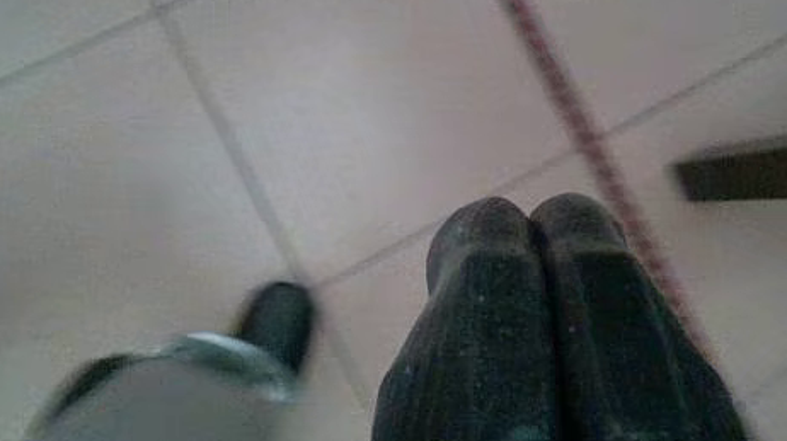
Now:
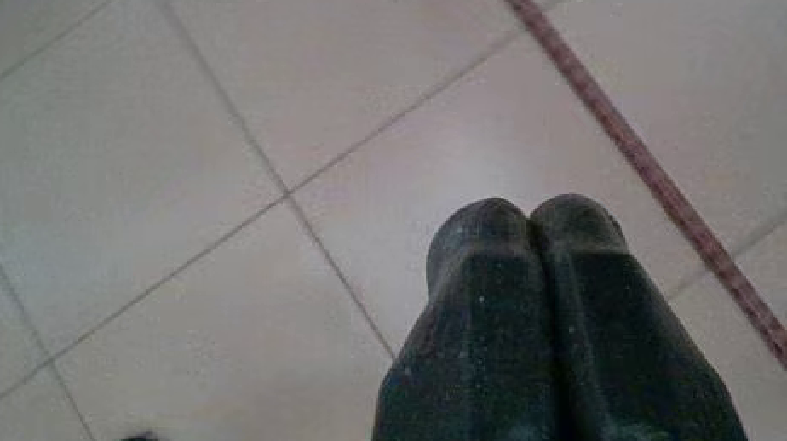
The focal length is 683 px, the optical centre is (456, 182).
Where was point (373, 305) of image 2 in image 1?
[245, 143]
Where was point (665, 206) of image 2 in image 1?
[550, 83]
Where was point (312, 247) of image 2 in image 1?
[183, 74]
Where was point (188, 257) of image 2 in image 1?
[33, 67]
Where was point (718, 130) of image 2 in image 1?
[608, 18]
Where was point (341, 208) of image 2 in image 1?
[220, 37]
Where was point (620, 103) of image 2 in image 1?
out of view
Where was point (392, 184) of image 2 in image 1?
[279, 20]
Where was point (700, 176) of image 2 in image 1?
[587, 59]
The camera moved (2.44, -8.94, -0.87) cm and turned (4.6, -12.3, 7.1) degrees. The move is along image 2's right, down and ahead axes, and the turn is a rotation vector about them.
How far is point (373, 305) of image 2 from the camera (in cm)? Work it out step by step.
Same point in image 1: (245, 143)
Lens distortion: small
Corrected for the turn = (245, 143) rotated by (-4.6, 12.3, -7.1) degrees = (398, 215)
Parallax in y = 215 - 305 = -90 px
Pixels from centre = 215 - 182 = 33 px
Depth = (focal length * move down - pixels from centre * move ahead) / parallax = (683 * (-8.94) - 33 * (-0.87)) / (-90) = (-6106.02 - (-28.71)) / (-90) = -6077.31 / (-90) = 67.5 cm
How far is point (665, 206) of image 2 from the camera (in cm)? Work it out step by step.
Same point in image 1: (550, 83)
Lens distortion: small
Corrected for the turn = (550, 83) rotated by (-4.6, 12.3, -7.1) degrees = (694, 114)
Parallax in y = 114 - 206 = -92 px
Pixels from centre = 114 - 182 = -68 px
Depth = (focal length * move down - pixels from centre * move ahead) / parallax = (683 * (-8.94) - (-68) * (-0.87)) / (-92) = (-6106.02 - 59.16) / (-92) = -6165.18 / (-92) = 67.0 cm
